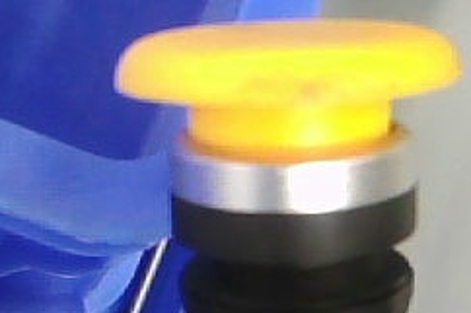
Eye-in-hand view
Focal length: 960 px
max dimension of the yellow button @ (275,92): 3.4 cm.
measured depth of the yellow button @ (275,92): 9.7 cm.
